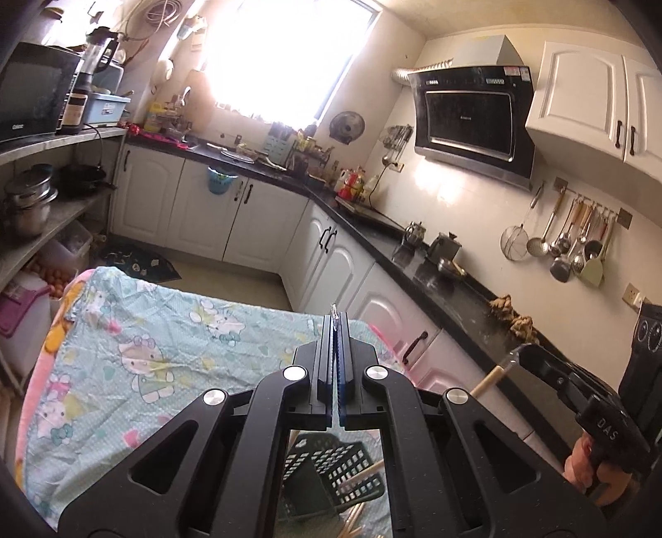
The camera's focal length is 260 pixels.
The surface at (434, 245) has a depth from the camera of 114.6 centimetres.
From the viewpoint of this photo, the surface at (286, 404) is 6.7 centimetres away.
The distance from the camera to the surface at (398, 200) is 173.1 centimetres.
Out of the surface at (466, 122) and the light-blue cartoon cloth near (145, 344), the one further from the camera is the surface at (466, 122).
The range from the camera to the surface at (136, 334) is 33.8 centimetres.
